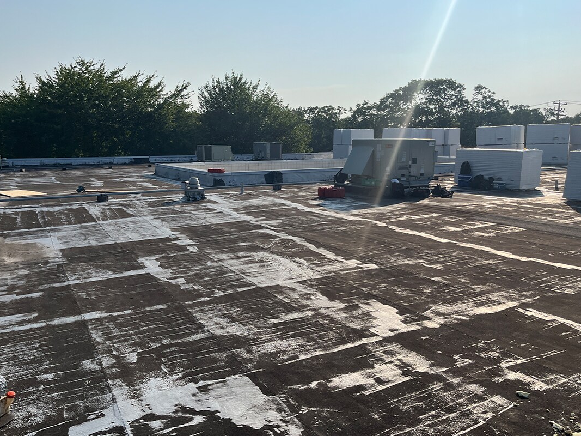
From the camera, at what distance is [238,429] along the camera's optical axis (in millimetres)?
5949

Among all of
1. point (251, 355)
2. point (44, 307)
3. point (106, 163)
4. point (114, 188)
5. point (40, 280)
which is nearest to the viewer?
point (251, 355)

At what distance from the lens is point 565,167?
4167 centimetres

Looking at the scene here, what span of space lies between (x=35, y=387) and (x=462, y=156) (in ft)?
89.1

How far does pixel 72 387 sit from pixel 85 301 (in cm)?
371

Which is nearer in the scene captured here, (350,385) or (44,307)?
(350,385)

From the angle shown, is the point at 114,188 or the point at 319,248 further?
the point at 114,188

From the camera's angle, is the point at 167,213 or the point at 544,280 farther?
the point at 167,213

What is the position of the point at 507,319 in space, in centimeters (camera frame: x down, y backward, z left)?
(180, -915, -385)

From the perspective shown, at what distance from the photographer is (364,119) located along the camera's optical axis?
7681 cm

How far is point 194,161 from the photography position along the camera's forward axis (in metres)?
48.7

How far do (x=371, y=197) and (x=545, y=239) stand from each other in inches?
422

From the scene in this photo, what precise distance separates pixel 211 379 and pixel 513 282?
730 centimetres

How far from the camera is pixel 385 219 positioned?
62.4 feet

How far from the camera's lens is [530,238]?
15593 mm

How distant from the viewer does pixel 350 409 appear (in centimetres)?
630

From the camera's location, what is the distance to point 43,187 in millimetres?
29453

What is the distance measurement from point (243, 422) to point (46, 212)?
1776cm

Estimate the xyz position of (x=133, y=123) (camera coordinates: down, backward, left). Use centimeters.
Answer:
(-988, -5449, 1645)

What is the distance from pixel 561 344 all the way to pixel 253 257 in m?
7.75

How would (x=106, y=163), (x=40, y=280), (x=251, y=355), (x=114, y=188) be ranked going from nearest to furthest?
(x=251, y=355)
(x=40, y=280)
(x=114, y=188)
(x=106, y=163)

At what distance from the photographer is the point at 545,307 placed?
9.73 m

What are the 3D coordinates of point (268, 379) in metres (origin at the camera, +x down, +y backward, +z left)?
(2.20, -7.09, 0.30)
